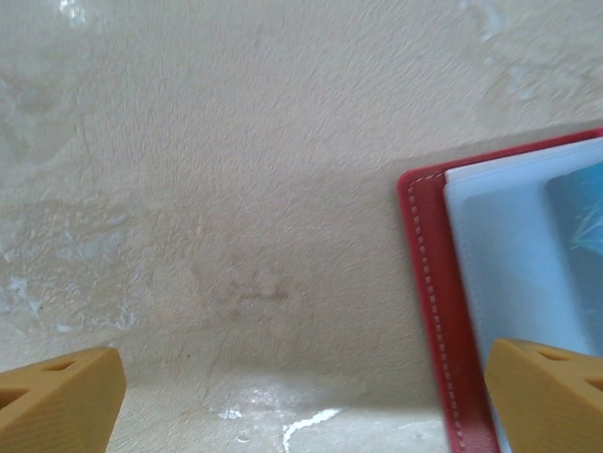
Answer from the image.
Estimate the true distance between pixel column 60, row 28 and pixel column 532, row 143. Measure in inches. Close to 6.0 in.
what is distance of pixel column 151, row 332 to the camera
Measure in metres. Looks like 0.117 m.
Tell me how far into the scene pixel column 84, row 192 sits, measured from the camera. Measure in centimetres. Approximately 11.7 cm.
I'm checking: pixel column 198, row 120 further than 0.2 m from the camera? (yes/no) no
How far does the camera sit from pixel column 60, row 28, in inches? It's about 4.6 in away.
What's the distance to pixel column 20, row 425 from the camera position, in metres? Estimated at 0.066 m.
